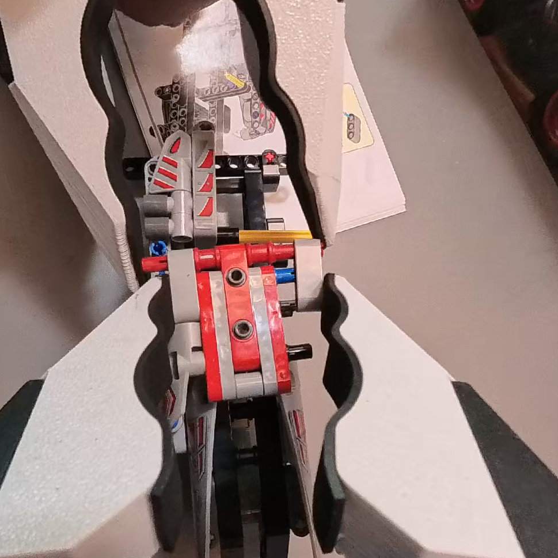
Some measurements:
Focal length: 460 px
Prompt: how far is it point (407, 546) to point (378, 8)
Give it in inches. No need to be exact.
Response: 12 inches

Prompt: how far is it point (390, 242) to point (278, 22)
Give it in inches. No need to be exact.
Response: 6 inches

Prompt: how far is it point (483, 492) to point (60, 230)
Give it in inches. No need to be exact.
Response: 8 inches

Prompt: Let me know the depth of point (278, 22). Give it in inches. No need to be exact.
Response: 5 inches

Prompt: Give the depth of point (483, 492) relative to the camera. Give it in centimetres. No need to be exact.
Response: 7 centimetres

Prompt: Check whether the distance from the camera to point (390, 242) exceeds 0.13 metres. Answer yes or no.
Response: yes

